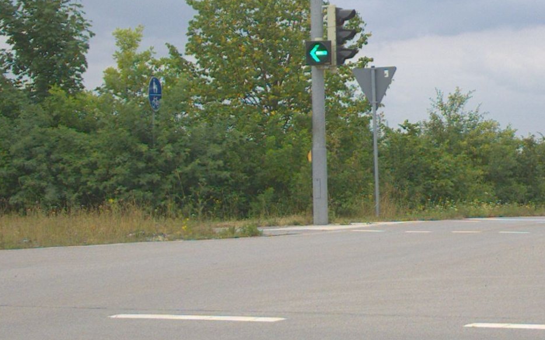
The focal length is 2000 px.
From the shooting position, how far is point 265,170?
1375 inches

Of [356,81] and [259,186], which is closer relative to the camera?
[259,186]

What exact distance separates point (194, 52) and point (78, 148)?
4152mm

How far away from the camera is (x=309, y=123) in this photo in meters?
34.9

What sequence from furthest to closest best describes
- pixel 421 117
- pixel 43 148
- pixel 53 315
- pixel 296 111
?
pixel 421 117 > pixel 296 111 > pixel 43 148 > pixel 53 315

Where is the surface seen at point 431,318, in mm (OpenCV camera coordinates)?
(1164, 1080, 14645)

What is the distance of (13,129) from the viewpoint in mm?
34420

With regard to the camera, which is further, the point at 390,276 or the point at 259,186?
the point at 259,186

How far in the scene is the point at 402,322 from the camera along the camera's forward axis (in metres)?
14.4

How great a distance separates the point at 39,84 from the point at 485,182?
9426mm

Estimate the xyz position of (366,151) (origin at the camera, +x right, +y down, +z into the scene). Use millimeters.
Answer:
(1751, -329, 37180)

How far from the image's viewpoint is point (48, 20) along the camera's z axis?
36.1 m

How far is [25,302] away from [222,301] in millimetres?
1626

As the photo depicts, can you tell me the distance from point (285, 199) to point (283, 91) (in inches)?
110

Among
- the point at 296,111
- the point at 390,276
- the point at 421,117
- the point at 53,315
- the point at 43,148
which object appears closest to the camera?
the point at 53,315

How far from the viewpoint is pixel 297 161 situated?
34.4 metres

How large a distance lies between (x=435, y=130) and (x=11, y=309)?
24947mm

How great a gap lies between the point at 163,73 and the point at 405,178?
5603mm

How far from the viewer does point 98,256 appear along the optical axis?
869 inches

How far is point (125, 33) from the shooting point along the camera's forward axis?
115 feet

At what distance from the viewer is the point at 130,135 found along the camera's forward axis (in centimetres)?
3393

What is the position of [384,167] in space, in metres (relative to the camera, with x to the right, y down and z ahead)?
(2.15, -0.04, 38.23)
